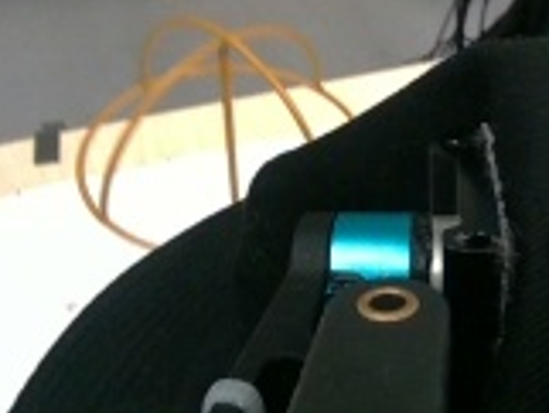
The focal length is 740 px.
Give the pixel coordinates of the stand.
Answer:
(233, 138)

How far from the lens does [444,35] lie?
1.480 m

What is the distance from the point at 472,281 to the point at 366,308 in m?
0.016

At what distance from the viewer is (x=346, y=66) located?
1.918 m

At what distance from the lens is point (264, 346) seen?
0.074m

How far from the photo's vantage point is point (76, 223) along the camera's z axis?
2.114 feet

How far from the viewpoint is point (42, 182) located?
2.280ft

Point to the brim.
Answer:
[533, 261]

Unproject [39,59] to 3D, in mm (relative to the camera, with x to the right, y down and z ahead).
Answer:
(-545, -352, 1887)

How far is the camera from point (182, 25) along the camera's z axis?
2001mm

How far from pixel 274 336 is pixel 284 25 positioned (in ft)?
6.687

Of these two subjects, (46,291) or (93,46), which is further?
(93,46)

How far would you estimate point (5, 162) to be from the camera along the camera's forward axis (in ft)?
2.346

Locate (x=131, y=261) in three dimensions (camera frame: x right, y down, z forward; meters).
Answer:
(-0.107, 0.041, 0.617)

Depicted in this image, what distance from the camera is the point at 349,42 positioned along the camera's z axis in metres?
1.993

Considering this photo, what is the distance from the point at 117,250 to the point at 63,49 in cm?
141.4

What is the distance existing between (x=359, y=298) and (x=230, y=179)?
0.598m
